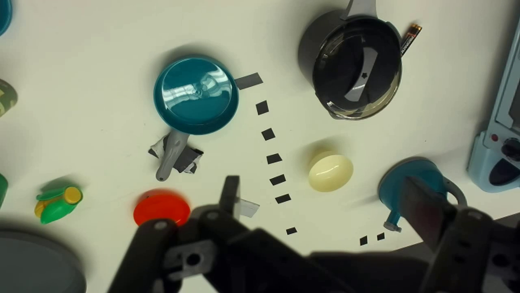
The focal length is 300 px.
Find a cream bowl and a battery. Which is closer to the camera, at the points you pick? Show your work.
Cream bowl: pixel (331, 173), depth: about 52.7 cm
Battery: pixel (410, 38), depth: about 42.9 cm
Depths: 42.9 < 52.7
Closer to the camera: battery
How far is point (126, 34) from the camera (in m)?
0.370
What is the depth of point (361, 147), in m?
0.536
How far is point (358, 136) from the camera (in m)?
0.521
